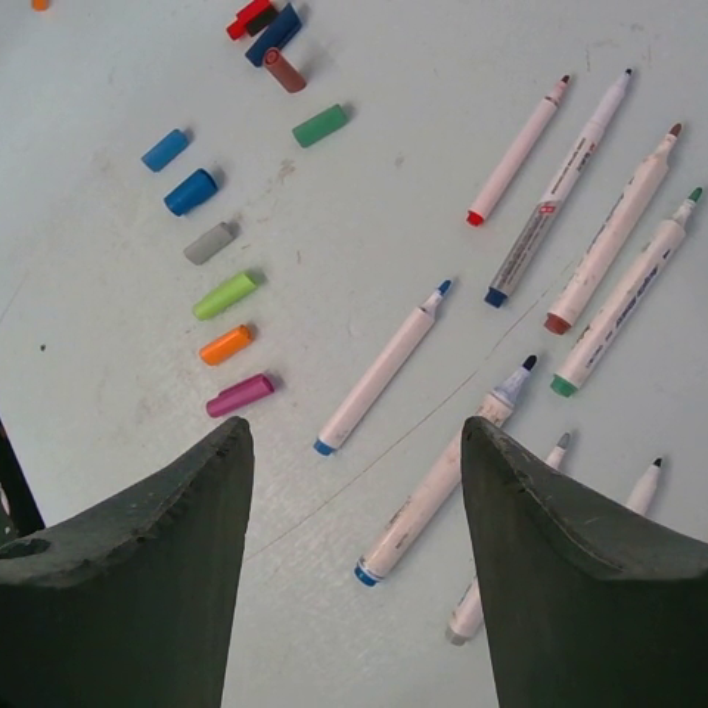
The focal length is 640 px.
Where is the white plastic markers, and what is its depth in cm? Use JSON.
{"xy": [608, 244], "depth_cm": 29.5}
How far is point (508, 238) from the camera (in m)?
0.32
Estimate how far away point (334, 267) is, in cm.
35.7
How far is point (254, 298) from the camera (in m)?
0.37
